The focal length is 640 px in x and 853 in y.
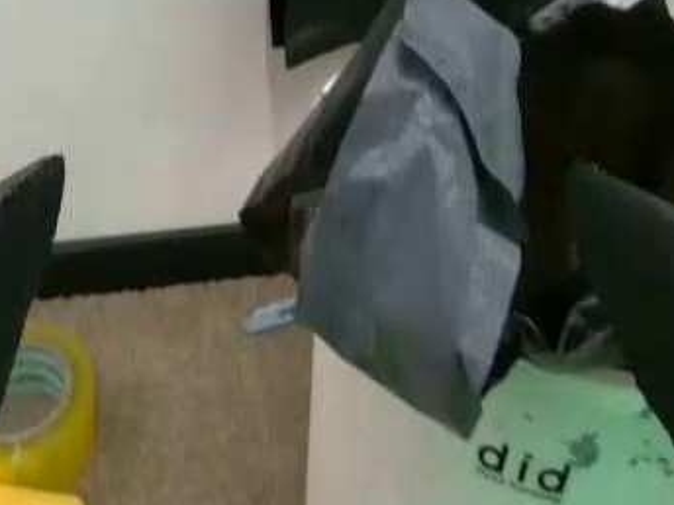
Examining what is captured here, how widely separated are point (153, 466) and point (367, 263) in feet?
1.359

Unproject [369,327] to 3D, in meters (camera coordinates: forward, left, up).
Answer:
(0.172, -0.008, -0.015)

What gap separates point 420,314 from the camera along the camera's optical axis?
16.5 cm

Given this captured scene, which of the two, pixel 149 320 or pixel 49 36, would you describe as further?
pixel 149 320

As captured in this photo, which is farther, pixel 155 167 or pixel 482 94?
pixel 155 167

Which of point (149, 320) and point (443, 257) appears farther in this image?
point (149, 320)

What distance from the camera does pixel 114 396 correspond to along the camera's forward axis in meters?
0.568

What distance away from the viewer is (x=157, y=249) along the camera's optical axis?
0.645m

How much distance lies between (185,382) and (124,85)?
0.706ft

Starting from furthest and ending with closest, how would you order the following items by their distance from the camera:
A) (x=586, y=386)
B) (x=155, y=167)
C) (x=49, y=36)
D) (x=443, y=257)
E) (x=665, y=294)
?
1. (x=155, y=167)
2. (x=49, y=36)
3. (x=586, y=386)
4. (x=443, y=257)
5. (x=665, y=294)

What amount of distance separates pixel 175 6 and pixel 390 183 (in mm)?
436

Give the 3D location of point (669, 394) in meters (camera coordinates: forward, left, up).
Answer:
(0.100, -0.048, -0.015)

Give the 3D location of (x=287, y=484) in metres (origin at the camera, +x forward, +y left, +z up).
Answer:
(0.545, 0.042, -0.145)

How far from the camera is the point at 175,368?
1.971 feet

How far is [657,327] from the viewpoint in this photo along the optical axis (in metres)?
0.102

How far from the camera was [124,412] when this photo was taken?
21.95 inches

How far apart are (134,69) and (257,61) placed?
117mm

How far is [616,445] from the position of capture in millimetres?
294

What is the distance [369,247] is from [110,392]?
1.520 ft

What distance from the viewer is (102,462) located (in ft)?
1.710

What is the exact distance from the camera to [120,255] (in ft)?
2.072

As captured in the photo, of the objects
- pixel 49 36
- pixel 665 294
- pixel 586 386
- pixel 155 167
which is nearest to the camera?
pixel 665 294

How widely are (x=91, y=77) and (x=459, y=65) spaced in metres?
0.459
